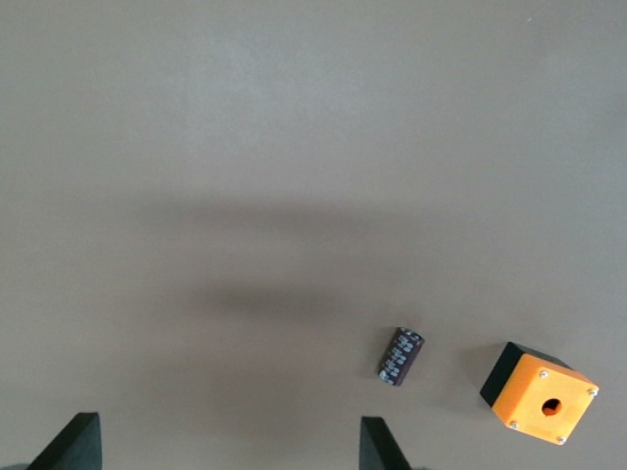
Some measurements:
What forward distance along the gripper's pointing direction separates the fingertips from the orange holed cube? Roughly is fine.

29 cm

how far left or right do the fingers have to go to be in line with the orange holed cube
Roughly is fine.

30 cm to the right

